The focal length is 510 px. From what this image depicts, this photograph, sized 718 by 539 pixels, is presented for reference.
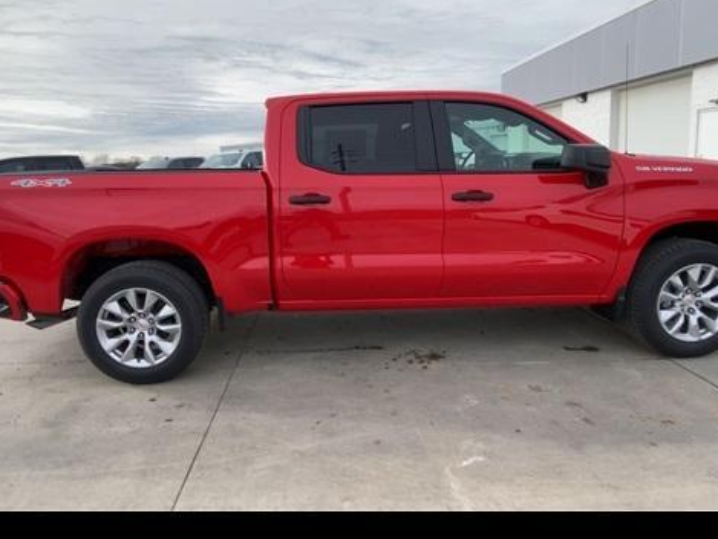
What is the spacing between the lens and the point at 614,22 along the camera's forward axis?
1721cm

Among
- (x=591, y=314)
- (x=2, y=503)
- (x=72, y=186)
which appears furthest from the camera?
(x=591, y=314)

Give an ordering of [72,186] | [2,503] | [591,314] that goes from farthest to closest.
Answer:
[591,314]
[72,186]
[2,503]

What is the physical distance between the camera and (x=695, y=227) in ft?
12.9

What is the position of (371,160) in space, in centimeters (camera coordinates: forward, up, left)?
(359, 77, -9)

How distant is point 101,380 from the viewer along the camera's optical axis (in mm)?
3827

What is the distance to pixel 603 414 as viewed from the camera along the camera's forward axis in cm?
310

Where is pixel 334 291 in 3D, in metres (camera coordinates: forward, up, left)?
(3.67, -0.15, 0.17)

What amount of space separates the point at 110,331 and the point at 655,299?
3893 millimetres

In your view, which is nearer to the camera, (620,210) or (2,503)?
(2,503)

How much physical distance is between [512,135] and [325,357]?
2184mm

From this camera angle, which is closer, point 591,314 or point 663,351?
point 663,351

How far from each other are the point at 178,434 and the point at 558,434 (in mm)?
2157

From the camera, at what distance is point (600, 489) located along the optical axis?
244 centimetres

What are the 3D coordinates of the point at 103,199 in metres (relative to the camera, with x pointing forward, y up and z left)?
(3.44, 0.47, 1.71)

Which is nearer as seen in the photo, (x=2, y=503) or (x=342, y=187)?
(x=2, y=503)

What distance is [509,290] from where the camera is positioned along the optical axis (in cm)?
372

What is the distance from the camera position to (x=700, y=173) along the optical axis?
3631 mm

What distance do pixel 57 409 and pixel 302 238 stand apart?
192 cm

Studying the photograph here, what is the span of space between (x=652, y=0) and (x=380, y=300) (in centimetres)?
1646

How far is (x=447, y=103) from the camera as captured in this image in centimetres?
363

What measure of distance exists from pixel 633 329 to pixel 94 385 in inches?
158

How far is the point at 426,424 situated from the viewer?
10.00 feet
